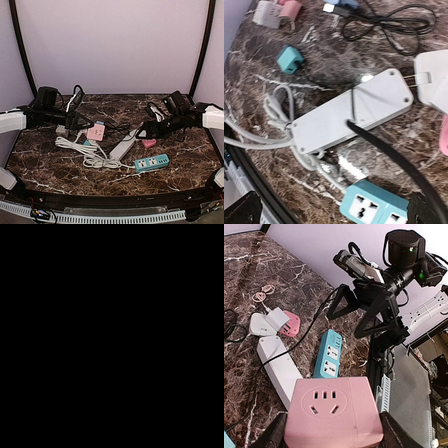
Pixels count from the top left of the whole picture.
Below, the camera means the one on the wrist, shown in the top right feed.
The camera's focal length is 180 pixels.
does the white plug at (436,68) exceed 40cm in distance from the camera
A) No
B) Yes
A
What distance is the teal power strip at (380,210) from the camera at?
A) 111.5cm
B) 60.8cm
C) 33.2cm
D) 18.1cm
D
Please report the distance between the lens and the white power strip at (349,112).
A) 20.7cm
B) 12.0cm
A
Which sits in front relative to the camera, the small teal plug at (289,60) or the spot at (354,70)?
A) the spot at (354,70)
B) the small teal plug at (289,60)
A
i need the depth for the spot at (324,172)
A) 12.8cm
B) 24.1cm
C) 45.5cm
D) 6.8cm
B
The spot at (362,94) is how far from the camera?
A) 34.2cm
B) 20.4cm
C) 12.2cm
B
